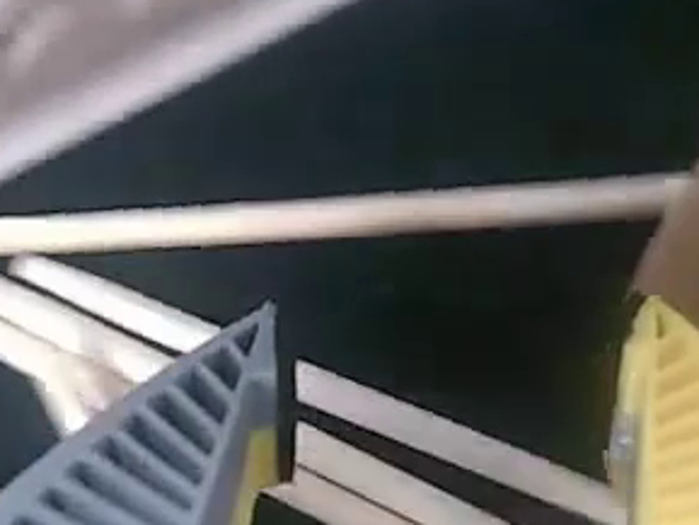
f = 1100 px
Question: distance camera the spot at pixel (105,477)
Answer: It's roughly 104 mm from the lens.

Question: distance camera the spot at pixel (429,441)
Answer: It's roughly 172 mm from the lens.

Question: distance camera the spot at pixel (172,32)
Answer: It's roughly 175 mm from the lens.

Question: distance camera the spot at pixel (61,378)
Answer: It's roughly 175 mm from the lens.

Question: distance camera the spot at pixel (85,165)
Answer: It's roughly 183 mm from the lens.

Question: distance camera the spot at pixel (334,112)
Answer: It's roughly 185 mm from the lens.

